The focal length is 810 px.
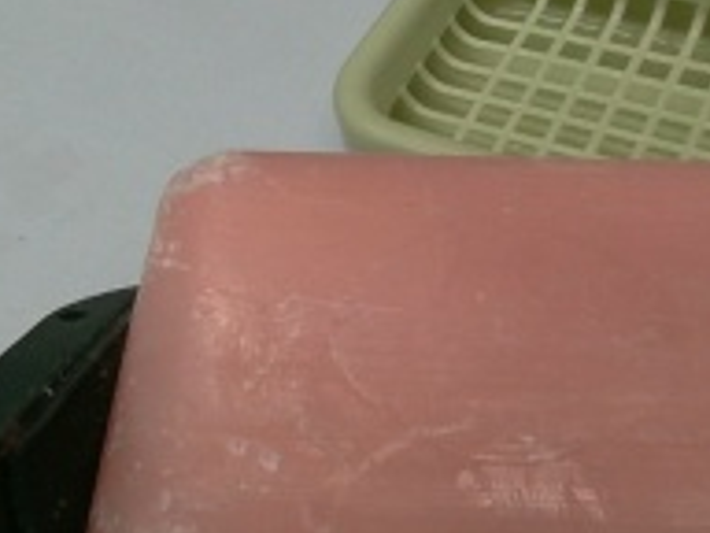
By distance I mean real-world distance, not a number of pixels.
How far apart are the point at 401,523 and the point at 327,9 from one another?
0.207 metres

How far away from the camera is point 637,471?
6.5 cm

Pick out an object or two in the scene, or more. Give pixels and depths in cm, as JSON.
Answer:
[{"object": "soap dish", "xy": [667, 64], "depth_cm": 18.4}, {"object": "pink soap bar", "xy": [504, 405], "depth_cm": 7.0}]

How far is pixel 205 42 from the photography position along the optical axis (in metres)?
0.248

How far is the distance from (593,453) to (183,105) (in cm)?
19.2

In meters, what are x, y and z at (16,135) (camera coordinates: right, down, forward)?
(-0.097, -0.038, 0.242)

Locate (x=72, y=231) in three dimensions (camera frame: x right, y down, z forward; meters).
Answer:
(-0.073, -0.009, 0.216)

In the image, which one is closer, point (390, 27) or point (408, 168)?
point (408, 168)

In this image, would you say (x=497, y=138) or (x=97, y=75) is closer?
(x=497, y=138)

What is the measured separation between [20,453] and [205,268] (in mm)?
24

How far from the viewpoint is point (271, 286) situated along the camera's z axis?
7.9cm

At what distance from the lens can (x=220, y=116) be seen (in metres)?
0.229

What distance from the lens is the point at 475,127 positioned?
0.183m

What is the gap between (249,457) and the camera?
6.9 centimetres

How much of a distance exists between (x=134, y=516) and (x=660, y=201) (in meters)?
0.059

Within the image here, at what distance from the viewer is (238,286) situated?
0.079m

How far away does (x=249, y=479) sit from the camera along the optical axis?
0.067 metres

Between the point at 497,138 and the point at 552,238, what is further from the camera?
the point at 497,138
